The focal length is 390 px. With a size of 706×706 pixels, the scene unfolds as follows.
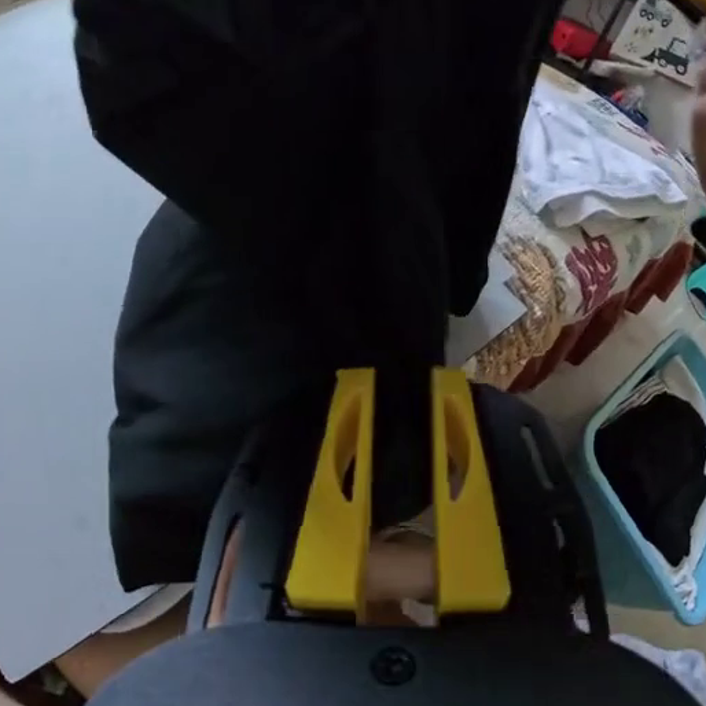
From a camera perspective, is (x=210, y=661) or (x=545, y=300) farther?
(x=545, y=300)

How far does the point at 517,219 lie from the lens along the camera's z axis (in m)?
0.453

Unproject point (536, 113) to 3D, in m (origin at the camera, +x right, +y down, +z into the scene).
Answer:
(0.302, -0.416, 0.540)

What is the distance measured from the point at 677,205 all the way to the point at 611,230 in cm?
21.4

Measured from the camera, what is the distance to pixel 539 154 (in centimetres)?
49.5

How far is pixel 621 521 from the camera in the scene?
485mm

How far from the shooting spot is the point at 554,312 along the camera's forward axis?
419 millimetres

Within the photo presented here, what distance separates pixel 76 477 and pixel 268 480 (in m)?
0.200

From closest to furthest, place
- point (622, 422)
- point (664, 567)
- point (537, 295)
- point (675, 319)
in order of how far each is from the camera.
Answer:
point (537, 295), point (664, 567), point (622, 422), point (675, 319)

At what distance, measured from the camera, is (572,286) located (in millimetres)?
442

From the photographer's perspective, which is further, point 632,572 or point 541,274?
point 632,572

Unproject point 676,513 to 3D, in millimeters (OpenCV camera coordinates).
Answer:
(601, 305, 524)

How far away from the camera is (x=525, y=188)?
18.71 inches

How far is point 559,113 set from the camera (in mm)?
560

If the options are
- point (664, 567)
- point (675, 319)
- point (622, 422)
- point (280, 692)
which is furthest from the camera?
point (675, 319)

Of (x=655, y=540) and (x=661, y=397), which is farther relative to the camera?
(x=661, y=397)

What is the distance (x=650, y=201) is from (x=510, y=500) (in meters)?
0.684

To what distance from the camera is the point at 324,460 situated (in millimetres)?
87

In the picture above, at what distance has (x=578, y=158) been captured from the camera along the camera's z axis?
0.499 metres

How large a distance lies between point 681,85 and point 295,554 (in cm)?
265.2

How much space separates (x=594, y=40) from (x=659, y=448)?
213.2 cm

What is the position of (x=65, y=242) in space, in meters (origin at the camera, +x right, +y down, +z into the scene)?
(-0.255, -0.096, 0.282)

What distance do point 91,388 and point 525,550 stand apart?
10.63 inches
